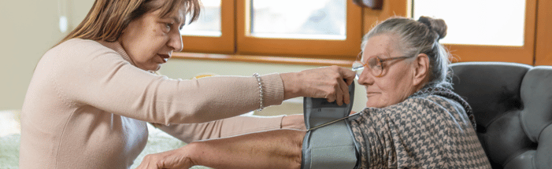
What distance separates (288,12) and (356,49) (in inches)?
18.2

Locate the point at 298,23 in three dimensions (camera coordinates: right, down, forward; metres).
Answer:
(0.13, -0.34, 2.98)

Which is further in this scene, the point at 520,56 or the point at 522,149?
the point at 520,56

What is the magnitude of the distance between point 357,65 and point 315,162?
402mm

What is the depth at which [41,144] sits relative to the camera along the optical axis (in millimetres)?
1122

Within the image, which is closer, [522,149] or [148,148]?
[522,149]

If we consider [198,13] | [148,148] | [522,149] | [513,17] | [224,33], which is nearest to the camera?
[198,13]

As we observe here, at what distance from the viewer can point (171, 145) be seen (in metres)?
2.07

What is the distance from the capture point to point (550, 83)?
1464mm

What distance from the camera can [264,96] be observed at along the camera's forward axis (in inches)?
40.0

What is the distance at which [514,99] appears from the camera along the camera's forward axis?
1.57m

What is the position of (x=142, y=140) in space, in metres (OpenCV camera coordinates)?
(-0.32, 0.14, 1.29)

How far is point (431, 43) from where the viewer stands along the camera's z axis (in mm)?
1430

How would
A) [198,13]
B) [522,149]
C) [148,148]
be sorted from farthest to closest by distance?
[148,148] → [522,149] → [198,13]

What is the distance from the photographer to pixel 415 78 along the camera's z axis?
143 centimetres

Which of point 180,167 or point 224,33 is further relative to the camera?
point 224,33

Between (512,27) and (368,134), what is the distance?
5.26ft

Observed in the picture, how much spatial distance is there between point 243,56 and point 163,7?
1794 mm

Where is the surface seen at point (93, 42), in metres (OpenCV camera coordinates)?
(-0.37, -0.08, 1.08)

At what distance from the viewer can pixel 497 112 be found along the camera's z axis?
157 cm

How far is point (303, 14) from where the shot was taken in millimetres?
2956

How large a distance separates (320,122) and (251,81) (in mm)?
243

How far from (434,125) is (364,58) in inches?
13.0
